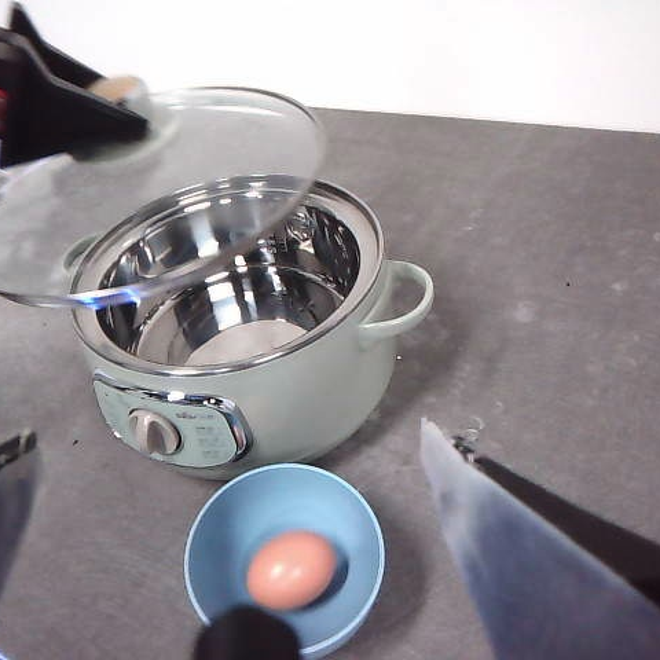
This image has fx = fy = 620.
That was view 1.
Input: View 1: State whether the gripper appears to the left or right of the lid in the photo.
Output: right
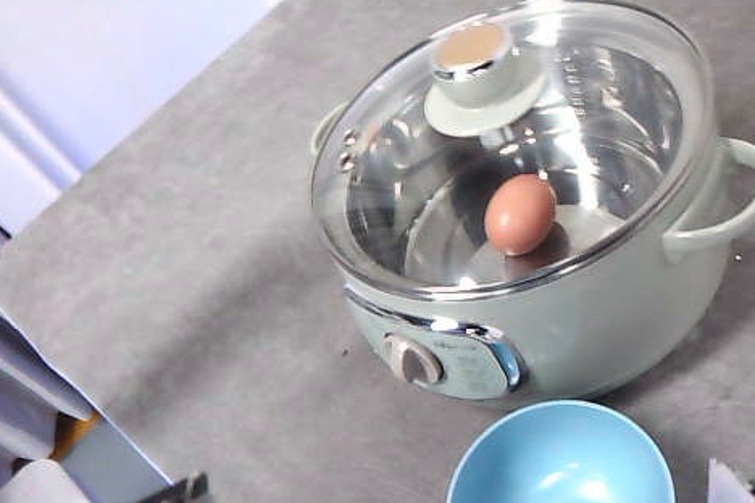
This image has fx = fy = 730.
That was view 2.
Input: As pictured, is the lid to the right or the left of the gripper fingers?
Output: right
